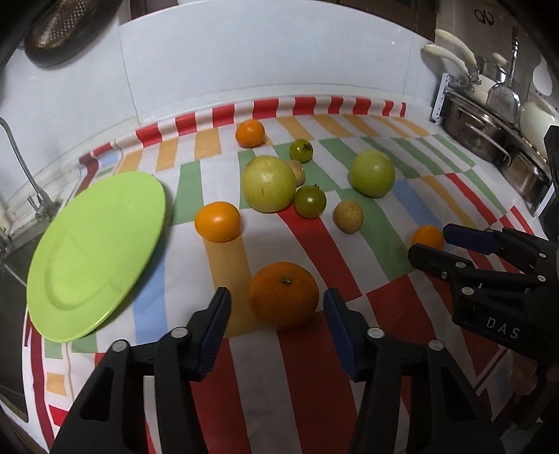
Operator: To move the empty green plate @ <94, 251> to the centre of the picture, should it be slid right or left?
[A] right [B] left
Robot: [A]
Operator: If every pixel's y were replaced by height minus y, which side would the empty green plate @ <94, 251> land on, left or right?
[A] left [B] right
Robot: [A]
